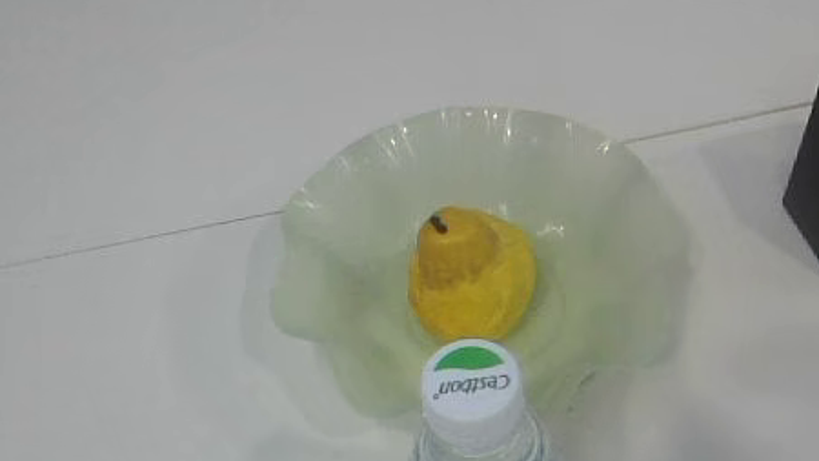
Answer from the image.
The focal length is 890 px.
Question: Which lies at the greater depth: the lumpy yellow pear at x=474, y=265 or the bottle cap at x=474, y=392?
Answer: lumpy yellow pear

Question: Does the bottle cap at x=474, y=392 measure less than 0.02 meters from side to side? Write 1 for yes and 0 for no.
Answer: 0

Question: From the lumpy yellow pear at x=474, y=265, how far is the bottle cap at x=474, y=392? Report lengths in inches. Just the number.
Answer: 7.1

